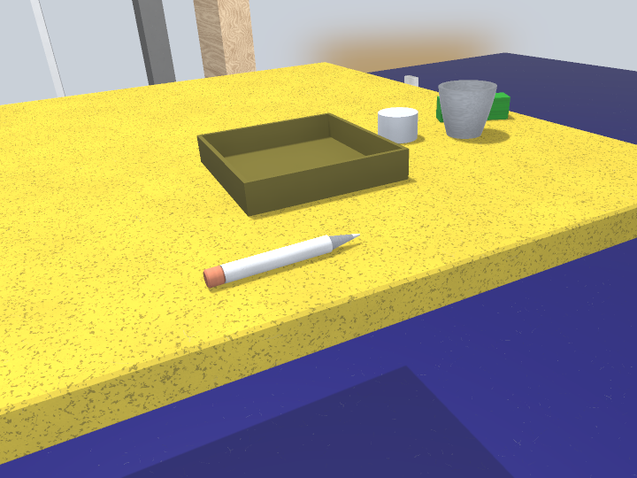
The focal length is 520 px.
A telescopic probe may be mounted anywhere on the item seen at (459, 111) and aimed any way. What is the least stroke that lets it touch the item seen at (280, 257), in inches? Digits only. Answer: 9.3
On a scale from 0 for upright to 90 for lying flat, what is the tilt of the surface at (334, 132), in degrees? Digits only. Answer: 1
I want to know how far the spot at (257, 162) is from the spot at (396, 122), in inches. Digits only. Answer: 5.7
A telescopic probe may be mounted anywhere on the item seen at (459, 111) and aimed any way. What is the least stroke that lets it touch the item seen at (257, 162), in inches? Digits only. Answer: 3.7
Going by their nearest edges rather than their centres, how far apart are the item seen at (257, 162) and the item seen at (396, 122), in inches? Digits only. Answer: 1.4
